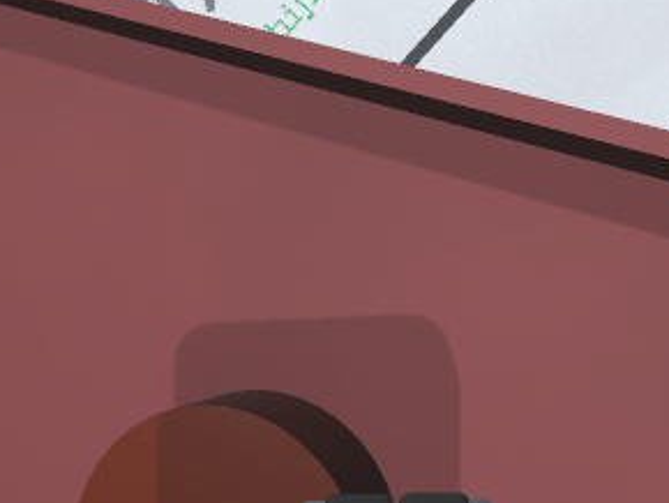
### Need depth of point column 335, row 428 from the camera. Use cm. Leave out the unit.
16.7

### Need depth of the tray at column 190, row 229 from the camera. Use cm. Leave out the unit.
18.0

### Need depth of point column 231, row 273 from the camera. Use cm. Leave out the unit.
17.8

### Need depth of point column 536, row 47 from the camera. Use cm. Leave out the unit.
16.6

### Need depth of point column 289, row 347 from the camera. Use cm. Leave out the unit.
17.4

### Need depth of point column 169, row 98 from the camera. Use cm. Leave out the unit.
18.2

